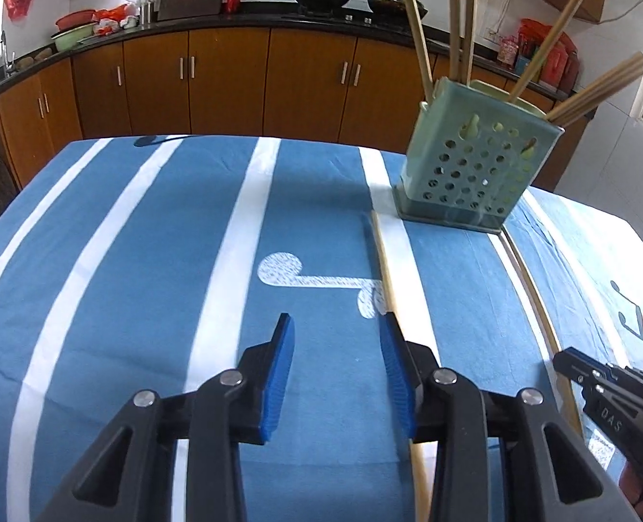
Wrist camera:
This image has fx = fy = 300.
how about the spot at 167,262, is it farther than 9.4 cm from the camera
yes
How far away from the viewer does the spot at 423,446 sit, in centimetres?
About 14.2 cm from the camera.
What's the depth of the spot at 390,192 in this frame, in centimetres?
Maybe 31.5 cm.
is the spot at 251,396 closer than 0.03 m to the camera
no
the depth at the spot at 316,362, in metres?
Around 0.176 m.
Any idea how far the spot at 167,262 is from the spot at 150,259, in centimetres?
Best guess: 1.6 cm.
